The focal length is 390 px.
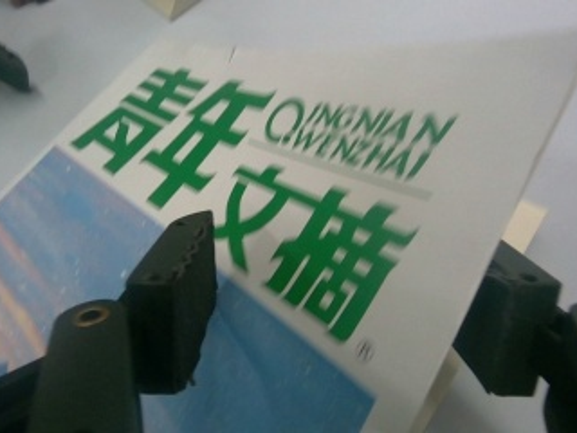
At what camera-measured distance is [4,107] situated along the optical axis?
225 mm

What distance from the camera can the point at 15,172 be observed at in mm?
198

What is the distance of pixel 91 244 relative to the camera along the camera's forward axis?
163 millimetres

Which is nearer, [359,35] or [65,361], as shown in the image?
[65,361]

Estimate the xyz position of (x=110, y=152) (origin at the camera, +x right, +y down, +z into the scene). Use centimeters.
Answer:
(-8.5, -3.1, 18.6)

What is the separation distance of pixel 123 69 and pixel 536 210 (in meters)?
0.210

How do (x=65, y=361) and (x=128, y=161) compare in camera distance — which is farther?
(x=128, y=161)

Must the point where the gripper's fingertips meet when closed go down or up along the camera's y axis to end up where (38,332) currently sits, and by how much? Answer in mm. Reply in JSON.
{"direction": "down", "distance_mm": 38}

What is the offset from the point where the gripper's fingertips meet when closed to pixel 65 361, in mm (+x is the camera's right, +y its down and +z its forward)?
(-40, 15, -57)

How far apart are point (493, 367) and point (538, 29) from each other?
6.10 inches

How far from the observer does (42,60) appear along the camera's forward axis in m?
0.239

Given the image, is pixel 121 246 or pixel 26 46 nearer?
pixel 121 246

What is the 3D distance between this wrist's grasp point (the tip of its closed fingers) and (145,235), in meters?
0.078

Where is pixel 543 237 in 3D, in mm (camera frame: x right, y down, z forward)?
(83, 7, 127)

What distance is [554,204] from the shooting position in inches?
5.15

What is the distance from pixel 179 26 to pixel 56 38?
88mm

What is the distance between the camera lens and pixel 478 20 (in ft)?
0.572

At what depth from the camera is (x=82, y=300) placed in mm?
150

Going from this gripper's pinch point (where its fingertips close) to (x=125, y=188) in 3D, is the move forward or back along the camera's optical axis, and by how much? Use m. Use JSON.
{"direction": "forward", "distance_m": 0.060}

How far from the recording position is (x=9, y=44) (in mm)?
256

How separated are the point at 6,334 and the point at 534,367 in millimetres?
179

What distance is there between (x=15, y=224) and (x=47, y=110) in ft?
0.234

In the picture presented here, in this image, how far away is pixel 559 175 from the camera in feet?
0.443

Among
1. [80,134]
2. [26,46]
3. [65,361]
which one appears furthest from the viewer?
[26,46]

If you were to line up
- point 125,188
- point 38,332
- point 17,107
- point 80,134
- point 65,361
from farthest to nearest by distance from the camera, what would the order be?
point 17,107, point 80,134, point 125,188, point 38,332, point 65,361

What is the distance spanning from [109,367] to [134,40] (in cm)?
22.1

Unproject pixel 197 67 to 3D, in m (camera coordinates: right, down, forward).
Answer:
(-0.047, -0.076, 0.199)
